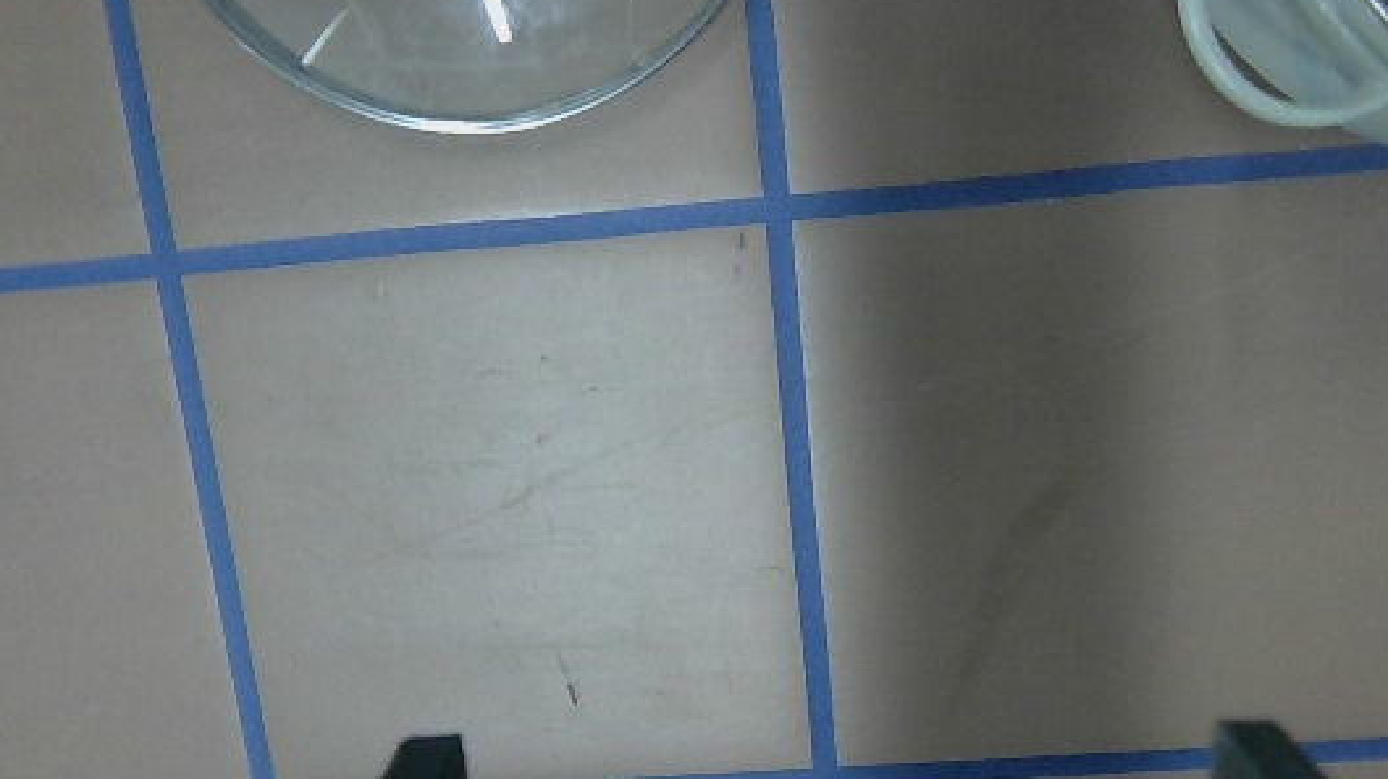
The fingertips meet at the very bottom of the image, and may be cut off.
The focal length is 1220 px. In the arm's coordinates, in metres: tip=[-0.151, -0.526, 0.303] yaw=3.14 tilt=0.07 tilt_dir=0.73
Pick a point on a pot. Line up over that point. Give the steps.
Pot: at (1315, 27)
Going straight down, the gripper lands at: (818, 341)
Offset right in the picture ≈ 0.136 m
Offset up in the picture ≈ 0.106 m
Picture right, in the arm's axes = (cos(yaw), sin(yaw)) = (cos(3.14), sin(3.14)) = (-1.000, 0.002)
Picture up, in the arm's axes = (-sin(yaw), cos(yaw)) = (-0.002, -1.000)
Move = offset right × picture right + offset up × picture up = 0.136 × (-1.000, 0.002) + 0.106 × (-0.002, -1.000) = (-0.136, -0.106) m
New position = tip + move = (-0.151, -0.526) + (-0.136, -0.106) = (-0.287, -0.632) m
Distance to move = √((-0.136)² + (-0.106)²) = 0.172 m
Lined up before the move (within 0.02 m)? 0.172 ≥ 0.02, so no
